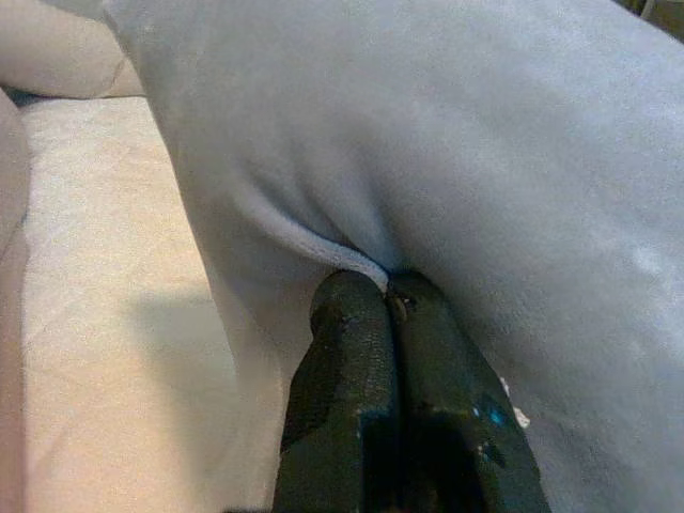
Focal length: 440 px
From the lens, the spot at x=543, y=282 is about 3.0 inches away.
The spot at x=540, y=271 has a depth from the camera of 3.0 inches.
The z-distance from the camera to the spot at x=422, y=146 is 3.3 inches.
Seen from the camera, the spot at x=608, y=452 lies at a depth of 2.7 inches.
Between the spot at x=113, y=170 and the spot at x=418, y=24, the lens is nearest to the spot at x=418, y=24.
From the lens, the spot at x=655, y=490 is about 2.6 inches away.
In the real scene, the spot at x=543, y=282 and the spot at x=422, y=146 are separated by 1.3 inches, point to point.
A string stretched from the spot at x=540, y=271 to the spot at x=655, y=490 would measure 1.5 inches.
